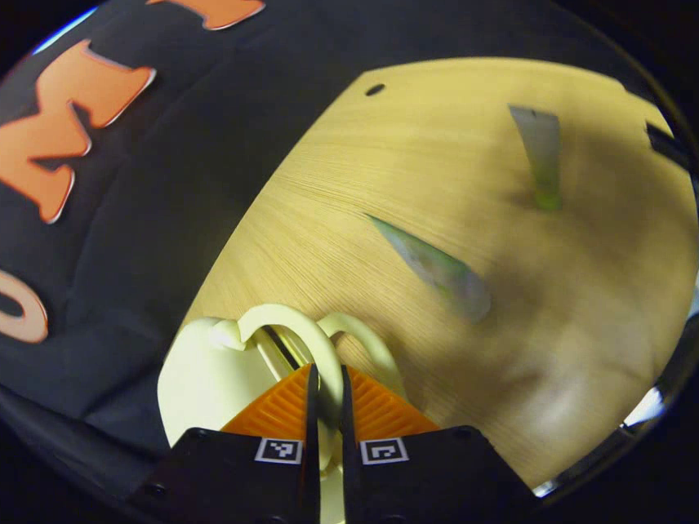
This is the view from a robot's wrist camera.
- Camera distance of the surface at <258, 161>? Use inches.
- Looks like 19.5 in.
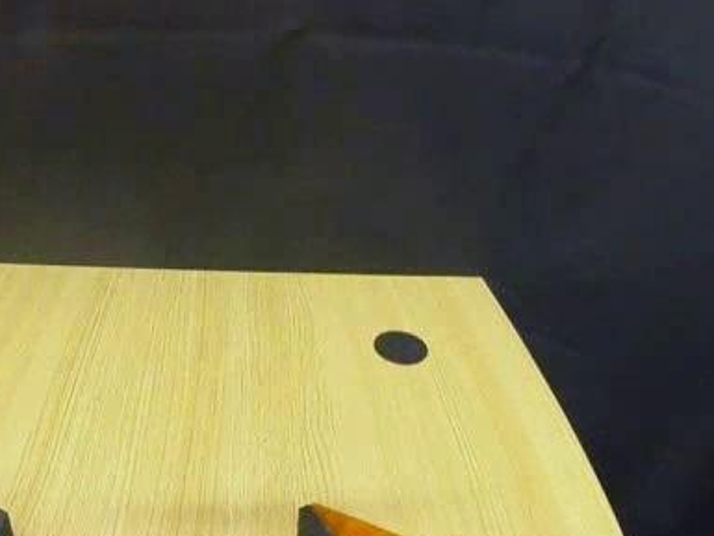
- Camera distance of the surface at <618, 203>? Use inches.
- Looks like 26.4 in.
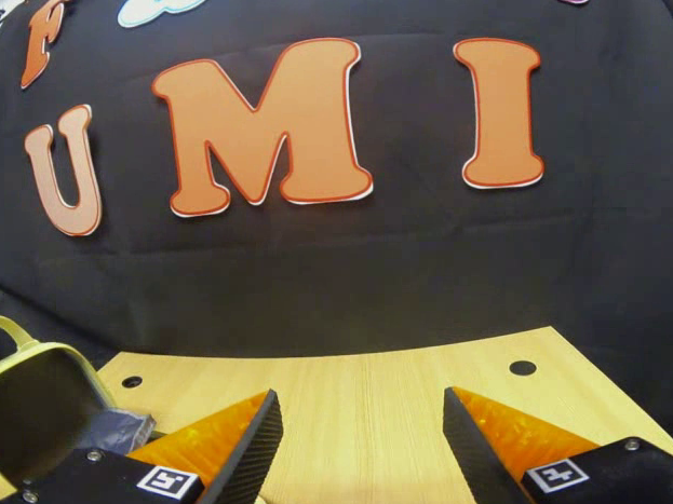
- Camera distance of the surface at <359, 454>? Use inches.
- Looks like 16.8 in.
